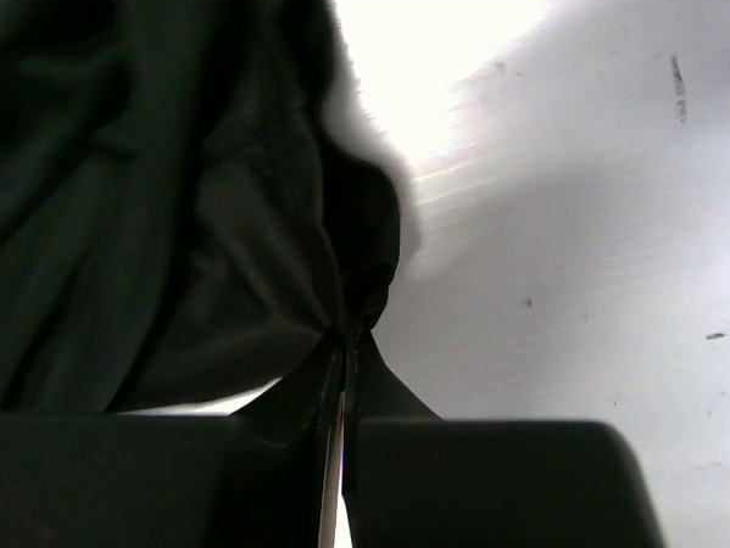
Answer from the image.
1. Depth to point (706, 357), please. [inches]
About 5.3 in
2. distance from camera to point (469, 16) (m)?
About 0.116 m
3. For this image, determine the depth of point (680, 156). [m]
About 0.117 m
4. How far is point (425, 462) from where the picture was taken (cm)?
About 3.2 cm
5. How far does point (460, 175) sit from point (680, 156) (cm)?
About 5.4 cm
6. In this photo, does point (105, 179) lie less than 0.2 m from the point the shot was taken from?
Yes
